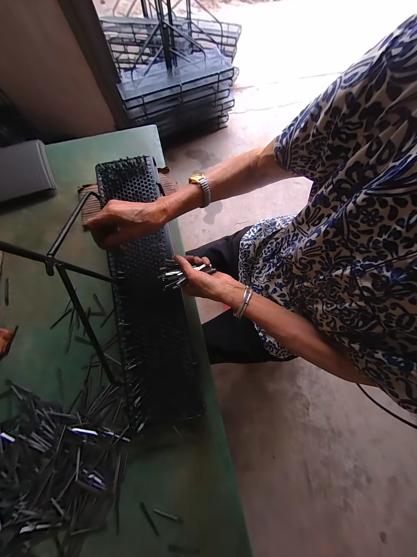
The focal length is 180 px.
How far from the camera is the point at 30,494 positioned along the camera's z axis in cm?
35.0

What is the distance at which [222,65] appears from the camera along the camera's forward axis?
107.0cm

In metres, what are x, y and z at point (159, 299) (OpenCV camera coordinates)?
(-0.113, 0.048, 0.414)

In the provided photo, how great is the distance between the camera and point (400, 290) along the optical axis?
16.4 centimetres

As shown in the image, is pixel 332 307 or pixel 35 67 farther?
pixel 35 67

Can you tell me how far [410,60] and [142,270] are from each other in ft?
1.423

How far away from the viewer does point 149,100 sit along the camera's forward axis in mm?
946

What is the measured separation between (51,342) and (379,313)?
0.620 meters

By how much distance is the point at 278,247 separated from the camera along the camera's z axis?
39.7 cm

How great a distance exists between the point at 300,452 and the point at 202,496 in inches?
32.36

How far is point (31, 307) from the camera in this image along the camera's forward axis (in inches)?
17.30

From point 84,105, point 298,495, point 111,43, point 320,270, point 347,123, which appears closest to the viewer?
point 347,123

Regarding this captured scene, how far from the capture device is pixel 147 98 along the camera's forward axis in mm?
934

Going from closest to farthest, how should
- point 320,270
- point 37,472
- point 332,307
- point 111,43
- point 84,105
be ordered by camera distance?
point 332,307, point 320,270, point 37,472, point 84,105, point 111,43

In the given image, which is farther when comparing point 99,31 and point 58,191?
point 99,31

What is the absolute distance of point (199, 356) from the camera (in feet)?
1.234

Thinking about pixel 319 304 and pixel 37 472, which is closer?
pixel 319 304

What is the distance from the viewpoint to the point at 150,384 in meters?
0.359

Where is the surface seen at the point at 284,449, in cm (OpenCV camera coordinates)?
(38.9, 86.7, 90.7)

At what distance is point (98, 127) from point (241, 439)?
203.6cm

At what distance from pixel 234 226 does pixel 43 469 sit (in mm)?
1195

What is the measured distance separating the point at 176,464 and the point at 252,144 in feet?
5.682

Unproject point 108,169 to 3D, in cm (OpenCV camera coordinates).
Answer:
(-24.4, -26.6, 43.6)
